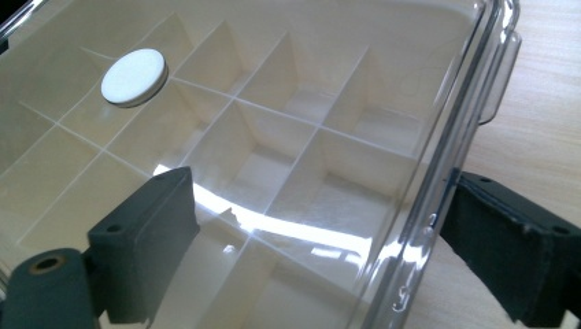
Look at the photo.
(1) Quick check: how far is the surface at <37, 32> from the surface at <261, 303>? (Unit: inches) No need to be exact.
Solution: It comes to 10 inches.
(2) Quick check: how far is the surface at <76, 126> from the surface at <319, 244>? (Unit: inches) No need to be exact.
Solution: It comes to 7 inches.
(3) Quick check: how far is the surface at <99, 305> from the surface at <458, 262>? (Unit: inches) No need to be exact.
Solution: It comes to 6 inches.
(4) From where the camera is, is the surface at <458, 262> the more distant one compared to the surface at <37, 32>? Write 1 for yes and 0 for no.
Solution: 0
